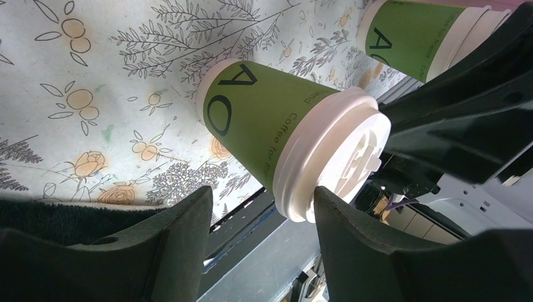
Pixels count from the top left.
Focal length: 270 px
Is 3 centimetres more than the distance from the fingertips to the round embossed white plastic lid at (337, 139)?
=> No.
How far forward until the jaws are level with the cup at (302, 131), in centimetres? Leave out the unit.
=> 1.4
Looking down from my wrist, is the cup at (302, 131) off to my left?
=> No.
